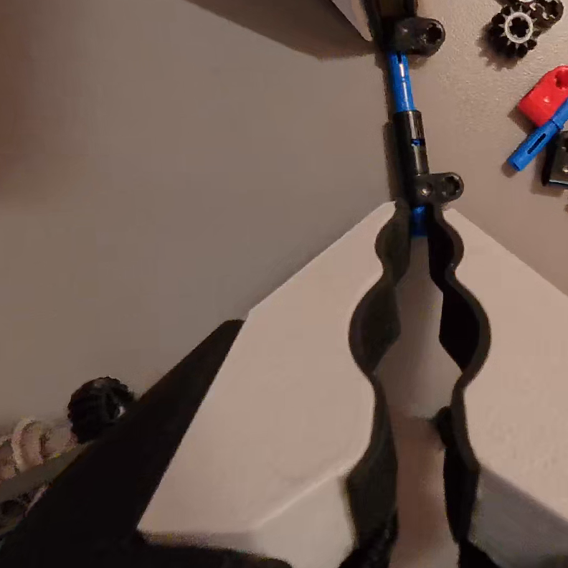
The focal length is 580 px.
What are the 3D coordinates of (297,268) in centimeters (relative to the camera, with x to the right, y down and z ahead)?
(0.5, -0.4, 15.7)

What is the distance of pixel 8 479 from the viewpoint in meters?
0.146

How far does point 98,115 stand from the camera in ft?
0.511

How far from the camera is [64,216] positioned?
160 mm

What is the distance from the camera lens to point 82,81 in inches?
6.10

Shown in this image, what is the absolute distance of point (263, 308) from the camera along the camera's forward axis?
0.330 ft

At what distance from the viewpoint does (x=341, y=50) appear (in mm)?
147

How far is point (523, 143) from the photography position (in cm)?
14.2

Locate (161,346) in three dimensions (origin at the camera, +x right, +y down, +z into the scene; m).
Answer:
(-0.029, 0.016, 0.163)

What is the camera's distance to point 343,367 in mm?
85

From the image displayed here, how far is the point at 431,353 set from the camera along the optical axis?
15.6 centimetres
